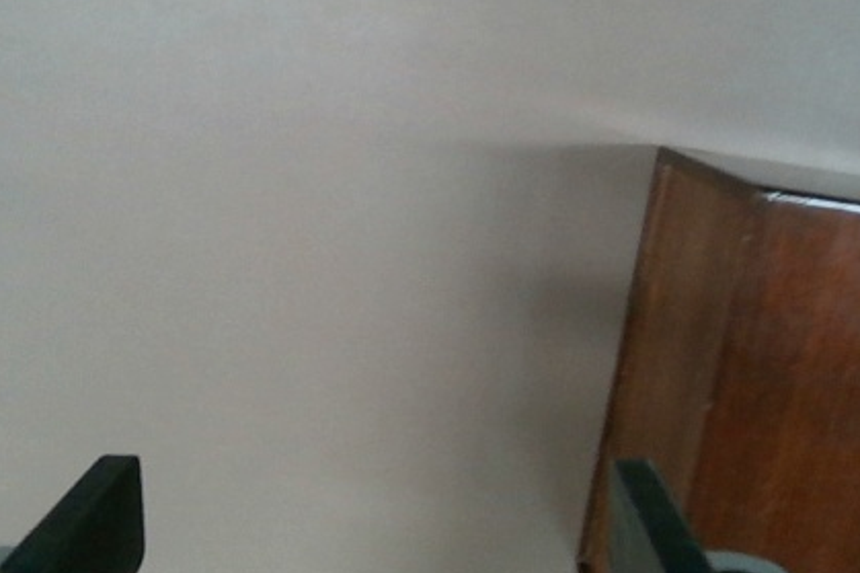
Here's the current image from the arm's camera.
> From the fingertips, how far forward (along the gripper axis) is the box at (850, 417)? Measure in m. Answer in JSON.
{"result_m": 0.23}
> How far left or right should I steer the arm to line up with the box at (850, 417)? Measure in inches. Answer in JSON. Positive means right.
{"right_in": 9}
